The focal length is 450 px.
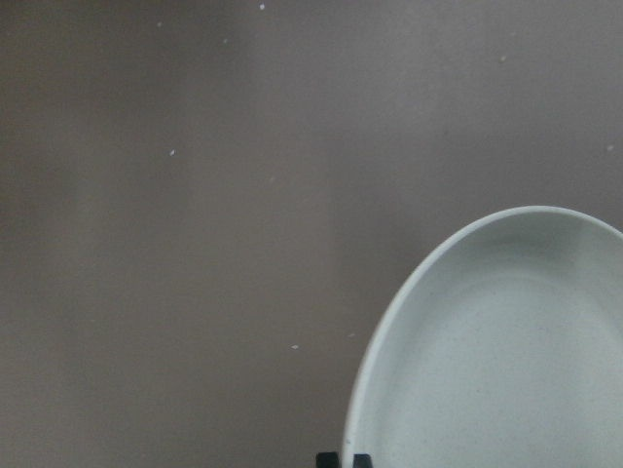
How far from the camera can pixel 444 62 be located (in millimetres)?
332

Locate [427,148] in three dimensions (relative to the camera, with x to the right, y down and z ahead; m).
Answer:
(0.081, -0.062, 0.319)

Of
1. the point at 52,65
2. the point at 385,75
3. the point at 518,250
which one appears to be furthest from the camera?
the point at 385,75

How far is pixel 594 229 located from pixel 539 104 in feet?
0.591

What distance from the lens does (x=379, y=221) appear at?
0.986 feet

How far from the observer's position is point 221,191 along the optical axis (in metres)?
0.273

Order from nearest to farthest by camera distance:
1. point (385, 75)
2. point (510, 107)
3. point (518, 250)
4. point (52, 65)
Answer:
point (518, 250) < point (52, 65) < point (385, 75) < point (510, 107)

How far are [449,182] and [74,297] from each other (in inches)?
9.76

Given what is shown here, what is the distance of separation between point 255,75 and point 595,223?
0.209 m

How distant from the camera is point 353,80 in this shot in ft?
1.013

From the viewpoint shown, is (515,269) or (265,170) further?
(265,170)

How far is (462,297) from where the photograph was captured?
0.654 feet

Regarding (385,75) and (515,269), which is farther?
(385,75)

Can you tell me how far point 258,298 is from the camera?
27.1 cm

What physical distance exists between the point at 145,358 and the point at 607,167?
37.2cm

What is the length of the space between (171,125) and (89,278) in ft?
0.327

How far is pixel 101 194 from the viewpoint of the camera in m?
0.254

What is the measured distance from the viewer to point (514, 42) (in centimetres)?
35.4

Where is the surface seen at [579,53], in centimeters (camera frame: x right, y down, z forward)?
(22.1, -15.2, 37.2)

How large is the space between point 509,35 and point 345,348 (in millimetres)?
273

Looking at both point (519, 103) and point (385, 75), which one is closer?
point (385, 75)

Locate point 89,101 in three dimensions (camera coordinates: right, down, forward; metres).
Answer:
(-0.127, -0.077, 0.259)

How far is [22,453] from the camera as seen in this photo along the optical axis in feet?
0.748
